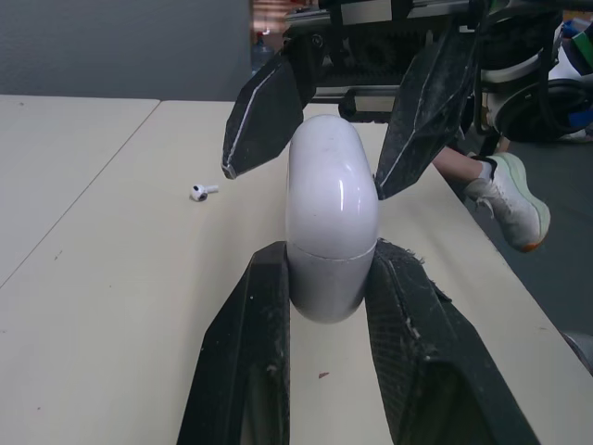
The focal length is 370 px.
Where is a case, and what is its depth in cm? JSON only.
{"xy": [333, 203], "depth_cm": 7.5}
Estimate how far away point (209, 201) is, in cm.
37.1
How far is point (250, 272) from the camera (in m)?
0.076
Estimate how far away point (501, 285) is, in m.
0.292
